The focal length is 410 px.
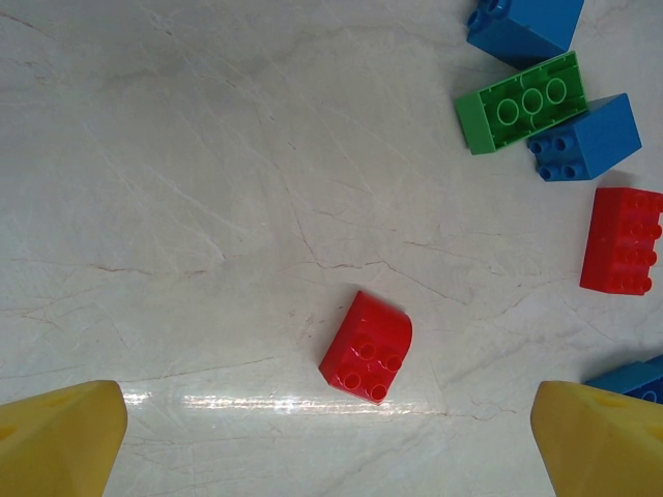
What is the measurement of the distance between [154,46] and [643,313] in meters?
0.34

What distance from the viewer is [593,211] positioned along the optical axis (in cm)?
25.4

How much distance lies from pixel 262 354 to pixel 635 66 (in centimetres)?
28.2

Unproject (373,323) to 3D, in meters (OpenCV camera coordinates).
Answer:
(0.024, 0.036, 0.201)

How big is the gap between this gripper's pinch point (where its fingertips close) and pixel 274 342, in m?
0.12

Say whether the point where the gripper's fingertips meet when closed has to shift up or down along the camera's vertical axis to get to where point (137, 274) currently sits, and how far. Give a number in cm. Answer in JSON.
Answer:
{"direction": "up", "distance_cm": 2.4}

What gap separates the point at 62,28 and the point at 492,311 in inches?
10.03

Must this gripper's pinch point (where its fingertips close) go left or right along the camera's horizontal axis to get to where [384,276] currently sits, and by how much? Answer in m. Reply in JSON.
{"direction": "right", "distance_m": 0.031}

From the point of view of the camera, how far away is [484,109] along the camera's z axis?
204 mm

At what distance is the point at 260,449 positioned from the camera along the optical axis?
8.30 inches

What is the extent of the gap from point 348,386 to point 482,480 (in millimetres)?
133

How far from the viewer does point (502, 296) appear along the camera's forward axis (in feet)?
0.80

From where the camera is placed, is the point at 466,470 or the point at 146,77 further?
the point at 466,470

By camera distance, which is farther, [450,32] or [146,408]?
[450,32]

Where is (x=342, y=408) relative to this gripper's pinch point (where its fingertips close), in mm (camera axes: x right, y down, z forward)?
(8, 51, 128)

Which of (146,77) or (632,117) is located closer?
(146,77)

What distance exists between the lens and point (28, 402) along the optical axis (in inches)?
3.06

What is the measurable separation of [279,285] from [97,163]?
0.320 feet

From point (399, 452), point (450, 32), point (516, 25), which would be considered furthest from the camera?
point (399, 452)

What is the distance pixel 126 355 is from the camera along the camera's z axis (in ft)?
0.61

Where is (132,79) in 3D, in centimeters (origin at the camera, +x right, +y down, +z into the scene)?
(-8.3, -7.4, 17.4)

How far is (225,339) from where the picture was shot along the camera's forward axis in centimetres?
19.9

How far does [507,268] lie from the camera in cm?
24.1

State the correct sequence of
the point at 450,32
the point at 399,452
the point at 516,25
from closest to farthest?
the point at 516,25 < the point at 450,32 < the point at 399,452

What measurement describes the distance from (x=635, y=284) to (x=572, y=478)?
216 millimetres

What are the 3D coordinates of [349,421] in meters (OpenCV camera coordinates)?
(0.013, 0.095, 0.223)

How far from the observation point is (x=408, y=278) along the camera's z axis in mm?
223
